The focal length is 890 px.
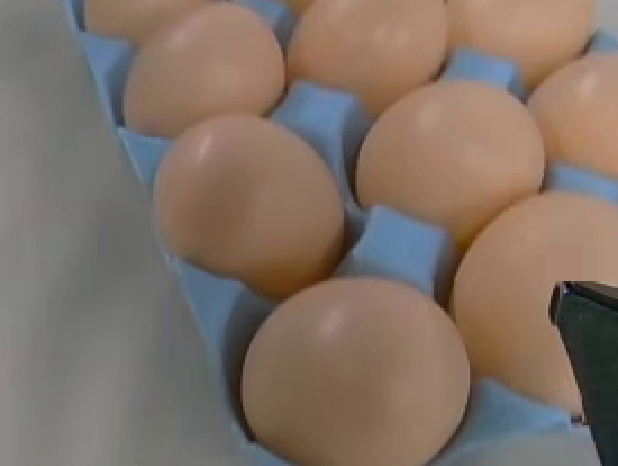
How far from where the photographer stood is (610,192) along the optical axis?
0.724 feet

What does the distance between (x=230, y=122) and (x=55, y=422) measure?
0.265 ft

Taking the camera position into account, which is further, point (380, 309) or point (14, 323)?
point (14, 323)

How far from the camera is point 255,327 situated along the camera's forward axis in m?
0.18

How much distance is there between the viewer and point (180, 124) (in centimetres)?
23.0

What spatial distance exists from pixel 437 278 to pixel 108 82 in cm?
10.8

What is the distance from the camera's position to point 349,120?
23.0 centimetres

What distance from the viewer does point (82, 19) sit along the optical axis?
271 millimetres

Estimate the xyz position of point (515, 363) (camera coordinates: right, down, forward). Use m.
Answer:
(0.041, 0.026, 0.184)

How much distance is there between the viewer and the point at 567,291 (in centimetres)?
10.7

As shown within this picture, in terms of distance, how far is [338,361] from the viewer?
0.538 ft

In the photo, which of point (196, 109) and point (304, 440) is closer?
point (304, 440)

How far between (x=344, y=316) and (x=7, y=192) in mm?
138

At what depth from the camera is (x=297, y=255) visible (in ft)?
0.65

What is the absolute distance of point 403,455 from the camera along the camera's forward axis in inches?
6.50

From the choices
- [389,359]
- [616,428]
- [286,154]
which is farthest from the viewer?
[286,154]

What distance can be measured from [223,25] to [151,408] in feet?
0.33

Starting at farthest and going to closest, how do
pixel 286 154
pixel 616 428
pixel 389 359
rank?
1. pixel 286 154
2. pixel 389 359
3. pixel 616 428

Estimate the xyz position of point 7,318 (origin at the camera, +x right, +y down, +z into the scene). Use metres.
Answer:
(-0.078, 0.022, 0.222)

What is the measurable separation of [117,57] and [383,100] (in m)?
0.08

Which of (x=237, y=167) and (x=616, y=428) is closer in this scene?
(x=616, y=428)

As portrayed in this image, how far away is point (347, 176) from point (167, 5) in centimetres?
8.2

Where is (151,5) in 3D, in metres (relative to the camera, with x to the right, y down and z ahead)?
(-0.047, -0.067, 0.260)
